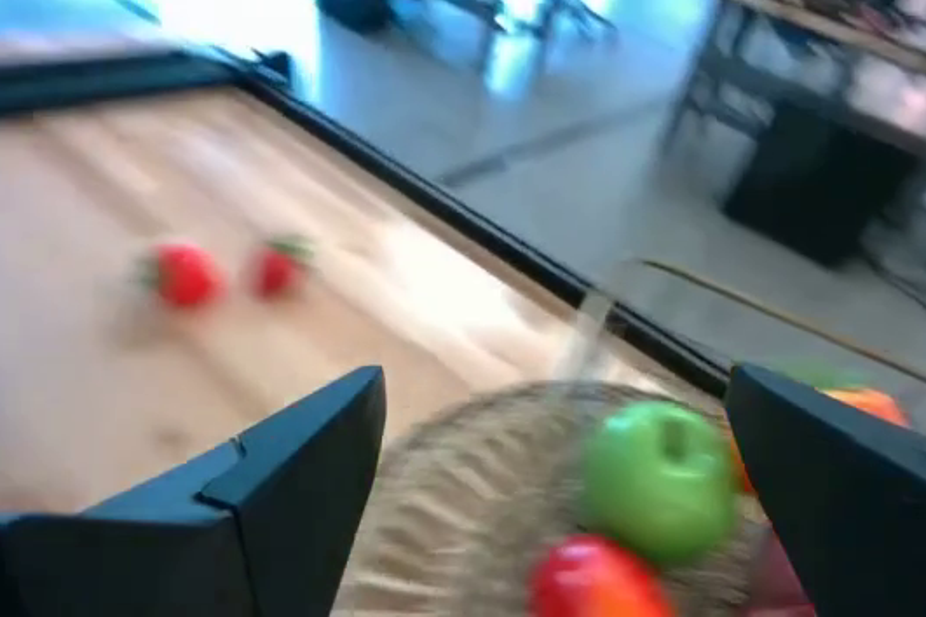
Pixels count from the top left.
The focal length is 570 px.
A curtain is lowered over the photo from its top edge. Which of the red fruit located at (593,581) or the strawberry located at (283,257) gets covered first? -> The strawberry.
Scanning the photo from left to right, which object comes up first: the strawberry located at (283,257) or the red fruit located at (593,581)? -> The strawberry.
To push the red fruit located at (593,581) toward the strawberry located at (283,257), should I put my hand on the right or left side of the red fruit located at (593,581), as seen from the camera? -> Right.
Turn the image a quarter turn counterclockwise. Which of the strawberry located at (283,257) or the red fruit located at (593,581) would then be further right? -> The red fruit.
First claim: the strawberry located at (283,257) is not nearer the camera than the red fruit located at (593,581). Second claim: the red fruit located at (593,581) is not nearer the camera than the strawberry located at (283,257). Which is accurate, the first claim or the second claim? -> The first claim.
